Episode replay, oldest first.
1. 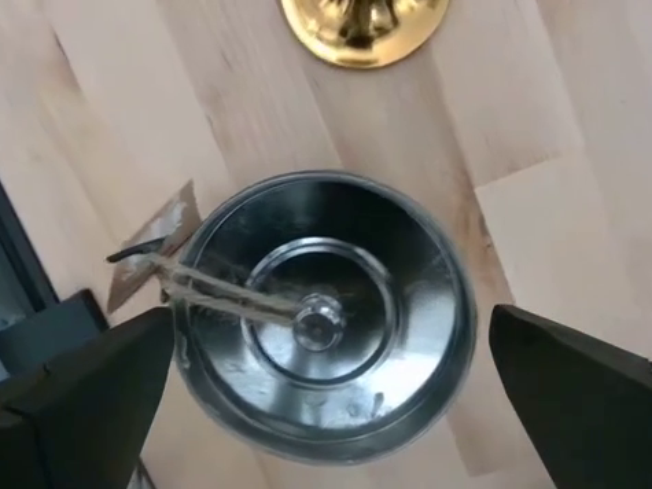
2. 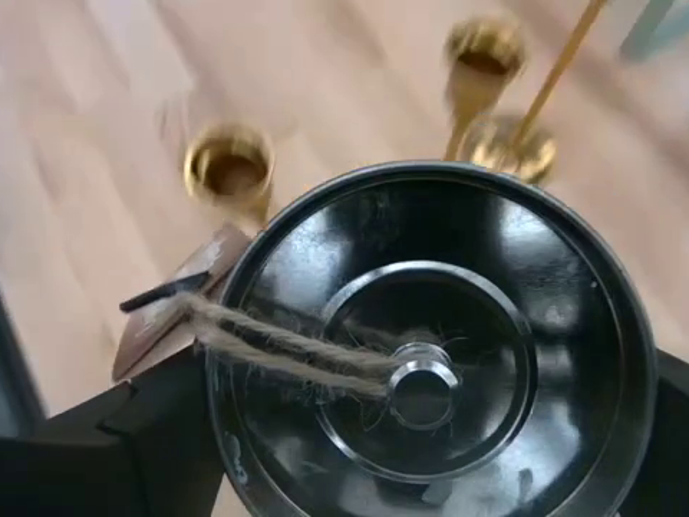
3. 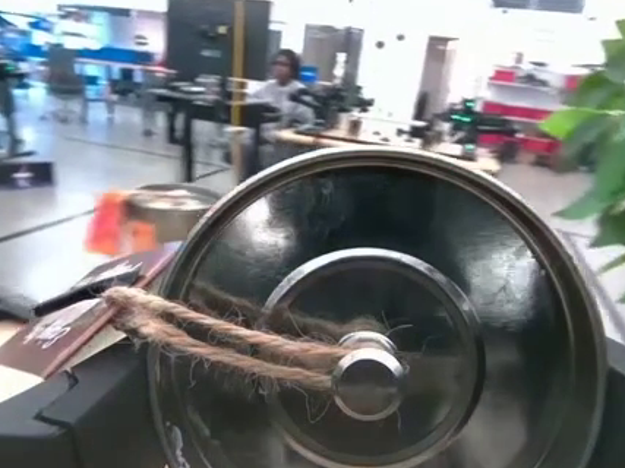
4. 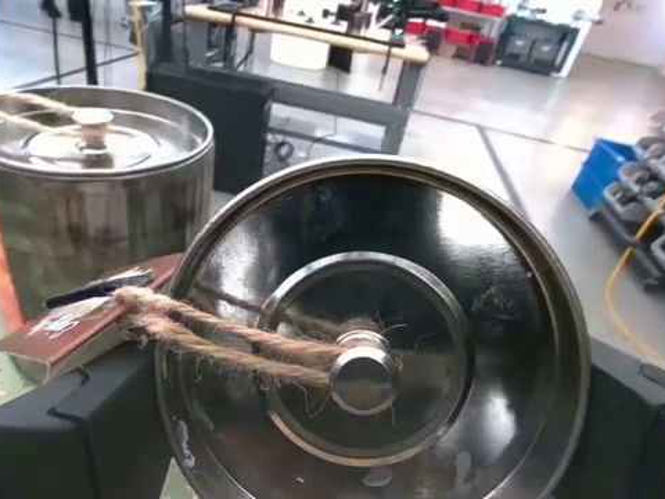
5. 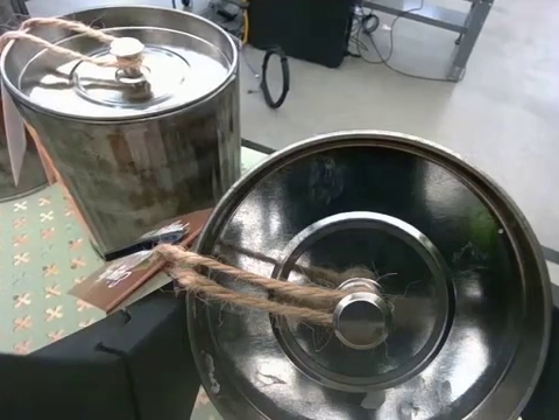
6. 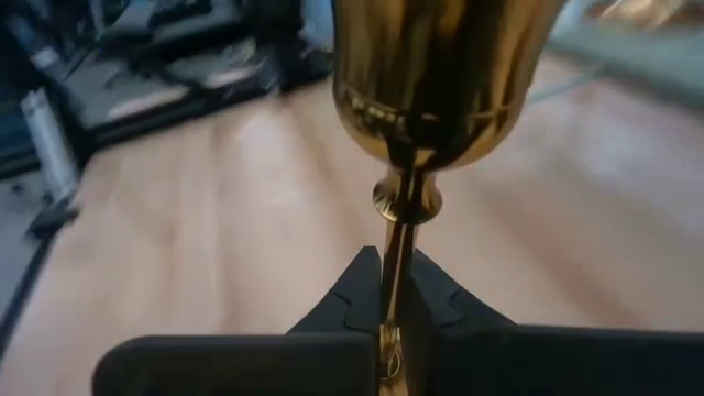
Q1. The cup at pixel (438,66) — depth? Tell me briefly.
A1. 59 millimeters from the camera.

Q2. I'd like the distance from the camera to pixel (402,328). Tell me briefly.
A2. Somewhere near 83 millimeters.

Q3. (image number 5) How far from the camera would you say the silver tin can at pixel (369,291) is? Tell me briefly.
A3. Depth: 80 millimeters.

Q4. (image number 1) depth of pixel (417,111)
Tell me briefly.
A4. Estimated at 183 millimeters.

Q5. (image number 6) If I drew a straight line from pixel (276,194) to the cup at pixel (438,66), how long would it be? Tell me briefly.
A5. Around 356 millimeters.

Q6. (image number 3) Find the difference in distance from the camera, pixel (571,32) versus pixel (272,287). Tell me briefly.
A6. By about 4048 millimeters.

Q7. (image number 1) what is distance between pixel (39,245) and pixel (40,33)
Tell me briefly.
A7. They're about 94 millimeters apart.

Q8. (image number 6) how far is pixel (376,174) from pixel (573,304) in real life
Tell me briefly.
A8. Looks like 218 millimeters.

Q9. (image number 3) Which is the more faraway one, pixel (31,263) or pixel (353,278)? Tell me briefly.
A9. That would be pixel (31,263).

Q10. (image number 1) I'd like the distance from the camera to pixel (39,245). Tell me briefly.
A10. I'd say 200 millimeters.

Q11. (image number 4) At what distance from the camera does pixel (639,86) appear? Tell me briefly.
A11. 5450 millimeters.

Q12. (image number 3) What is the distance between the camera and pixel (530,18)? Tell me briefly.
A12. I'd say 4097 millimeters.

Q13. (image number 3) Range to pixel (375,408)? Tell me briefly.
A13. It's about 81 millimeters away.

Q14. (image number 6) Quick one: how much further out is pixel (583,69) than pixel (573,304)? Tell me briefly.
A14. Just about 227 millimeters.

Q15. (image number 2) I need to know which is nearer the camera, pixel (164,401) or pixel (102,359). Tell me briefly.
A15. That would be pixel (164,401).

